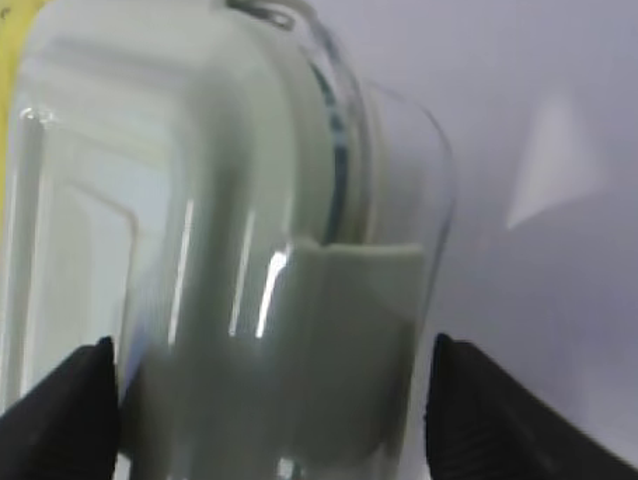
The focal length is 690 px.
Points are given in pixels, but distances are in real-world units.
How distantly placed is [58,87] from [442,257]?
82 millimetres

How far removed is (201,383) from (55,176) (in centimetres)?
5.6

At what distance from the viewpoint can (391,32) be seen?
0.151 meters

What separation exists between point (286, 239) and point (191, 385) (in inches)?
1.07

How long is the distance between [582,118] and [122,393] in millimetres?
92

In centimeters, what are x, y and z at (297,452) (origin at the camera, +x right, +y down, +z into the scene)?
(-0.3, 3.1, 10.1)

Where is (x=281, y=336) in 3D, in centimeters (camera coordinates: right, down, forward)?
(-0.5, 1.3, 9.5)

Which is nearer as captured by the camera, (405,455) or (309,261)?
(309,261)

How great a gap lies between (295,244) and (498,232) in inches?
2.30

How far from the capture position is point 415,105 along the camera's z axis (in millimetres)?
147

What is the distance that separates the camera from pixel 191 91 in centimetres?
9.7

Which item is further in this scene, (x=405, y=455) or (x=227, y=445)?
(x=405, y=455)

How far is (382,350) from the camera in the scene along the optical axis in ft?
0.343

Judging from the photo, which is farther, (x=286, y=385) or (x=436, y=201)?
(x=436, y=201)

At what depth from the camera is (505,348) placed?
0.448ft

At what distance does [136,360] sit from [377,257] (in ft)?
0.140

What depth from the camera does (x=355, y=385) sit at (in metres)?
0.103

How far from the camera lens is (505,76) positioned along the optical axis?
0.134m

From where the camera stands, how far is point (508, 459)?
3.45 inches

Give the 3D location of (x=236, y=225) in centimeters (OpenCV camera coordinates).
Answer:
(-1.2, -0.2, 9.5)

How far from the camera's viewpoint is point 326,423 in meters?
0.102
